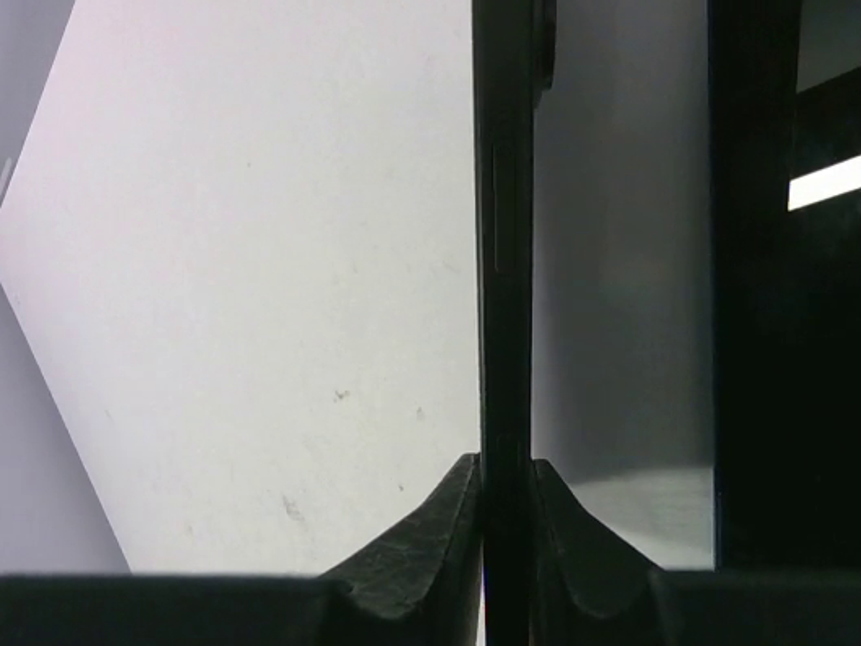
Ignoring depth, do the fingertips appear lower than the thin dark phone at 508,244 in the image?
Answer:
yes
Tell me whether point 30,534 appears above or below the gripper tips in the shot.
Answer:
below
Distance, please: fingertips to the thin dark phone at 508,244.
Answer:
66 millimetres
